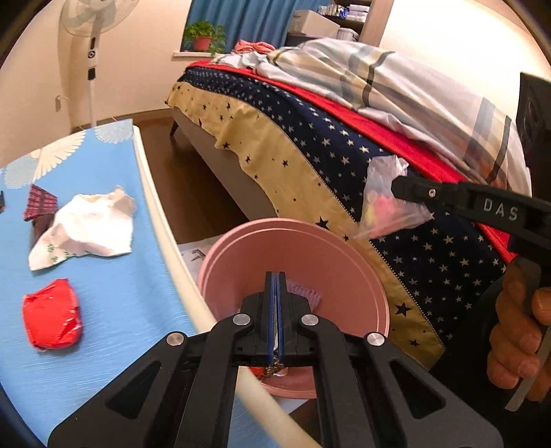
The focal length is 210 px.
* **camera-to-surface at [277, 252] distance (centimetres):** 34.5
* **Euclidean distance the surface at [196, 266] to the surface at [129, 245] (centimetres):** 34.7
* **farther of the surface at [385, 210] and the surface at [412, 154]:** surface at [412, 154]
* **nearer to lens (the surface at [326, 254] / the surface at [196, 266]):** surface at [326, 254]
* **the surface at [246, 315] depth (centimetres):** 8.0
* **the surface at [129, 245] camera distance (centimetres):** 17.9
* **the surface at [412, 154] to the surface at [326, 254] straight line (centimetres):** 20.9
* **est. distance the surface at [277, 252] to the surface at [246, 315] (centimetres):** 26.5
